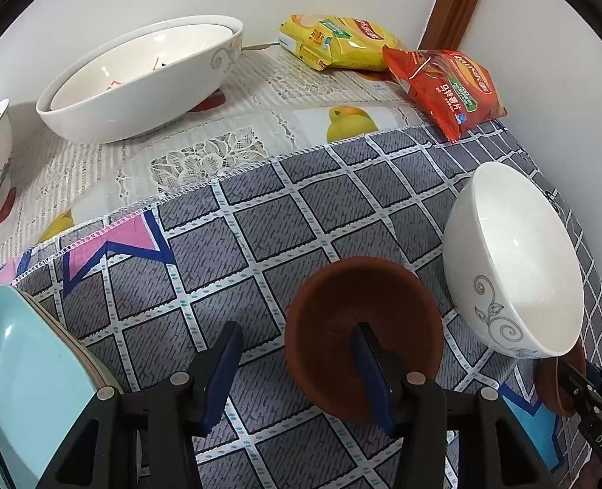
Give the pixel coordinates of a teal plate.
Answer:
[17, 391]

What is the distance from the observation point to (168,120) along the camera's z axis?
6.40 inches

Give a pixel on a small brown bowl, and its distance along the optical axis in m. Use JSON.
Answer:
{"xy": [323, 328], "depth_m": 0.115}

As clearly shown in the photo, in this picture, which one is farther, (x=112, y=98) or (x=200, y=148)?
(x=200, y=148)

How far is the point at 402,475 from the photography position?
0.123 ft

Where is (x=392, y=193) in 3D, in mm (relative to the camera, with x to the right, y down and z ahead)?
(64, -36, 173)

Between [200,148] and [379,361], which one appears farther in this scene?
[200,148]

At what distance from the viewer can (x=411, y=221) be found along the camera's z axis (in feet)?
0.538

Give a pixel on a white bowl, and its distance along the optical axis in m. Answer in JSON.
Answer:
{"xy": [510, 264], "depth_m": 0.144}

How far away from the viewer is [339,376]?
108 millimetres

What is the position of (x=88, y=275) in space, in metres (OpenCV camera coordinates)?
(-0.128, 0.016, 0.118)

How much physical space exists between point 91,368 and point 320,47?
1.058ft

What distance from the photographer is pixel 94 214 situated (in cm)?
13.3

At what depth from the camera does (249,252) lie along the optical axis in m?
0.139

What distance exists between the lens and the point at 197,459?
0.087 m

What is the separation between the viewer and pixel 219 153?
16.7 cm

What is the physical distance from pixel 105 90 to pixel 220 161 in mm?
195

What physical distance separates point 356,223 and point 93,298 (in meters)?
0.165

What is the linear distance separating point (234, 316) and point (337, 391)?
6.2 centimetres

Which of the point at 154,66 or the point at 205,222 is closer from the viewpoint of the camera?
the point at 205,222
